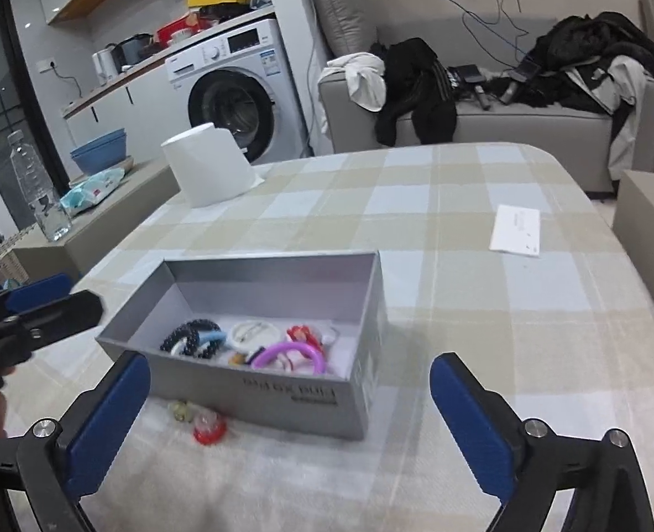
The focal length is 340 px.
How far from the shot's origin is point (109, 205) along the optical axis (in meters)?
0.533

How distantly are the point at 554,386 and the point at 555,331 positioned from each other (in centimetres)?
4.6

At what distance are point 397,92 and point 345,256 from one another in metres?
1.120

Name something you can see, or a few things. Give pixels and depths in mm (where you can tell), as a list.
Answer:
- black bead bracelet (186, 340)
- purple ring (291, 355)
- white upturned cup (208, 171): 501 mm
- grey open box (354, 315)
- white paper slip (516, 230): 301 mm

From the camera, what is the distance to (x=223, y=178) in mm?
514

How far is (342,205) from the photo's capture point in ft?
1.382

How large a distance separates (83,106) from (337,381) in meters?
2.482

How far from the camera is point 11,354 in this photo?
92 millimetres

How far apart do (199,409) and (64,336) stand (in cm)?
10.1

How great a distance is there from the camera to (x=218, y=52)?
1.232 meters

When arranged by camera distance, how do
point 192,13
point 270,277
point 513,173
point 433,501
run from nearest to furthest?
1. point 433,501
2. point 270,277
3. point 513,173
4. point 192,13

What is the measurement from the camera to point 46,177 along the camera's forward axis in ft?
1.465

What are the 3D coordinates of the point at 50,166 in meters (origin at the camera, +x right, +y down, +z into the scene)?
(-1.899, -0.688, 1.706)

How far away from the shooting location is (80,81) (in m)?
1.770

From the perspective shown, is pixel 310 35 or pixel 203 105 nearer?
pixel 310 35

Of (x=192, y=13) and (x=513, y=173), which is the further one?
(x=192, y=13)

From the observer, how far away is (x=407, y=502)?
0.141 m

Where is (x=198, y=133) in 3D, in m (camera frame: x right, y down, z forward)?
(-0.199, -0.208, 0.479)
